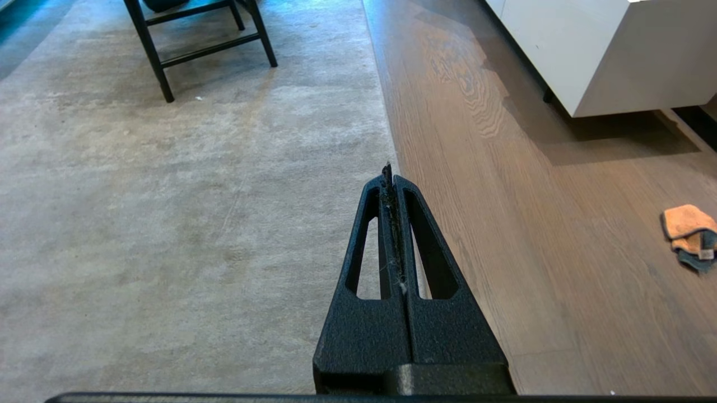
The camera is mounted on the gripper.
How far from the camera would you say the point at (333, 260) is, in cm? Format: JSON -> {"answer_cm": 85.3}
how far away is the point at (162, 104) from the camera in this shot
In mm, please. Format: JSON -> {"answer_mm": 1269}
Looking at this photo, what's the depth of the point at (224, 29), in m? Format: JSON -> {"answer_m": 1.599}
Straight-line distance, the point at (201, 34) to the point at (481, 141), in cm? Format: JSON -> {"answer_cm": 129.1}
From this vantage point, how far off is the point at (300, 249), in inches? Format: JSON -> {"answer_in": 34.3}
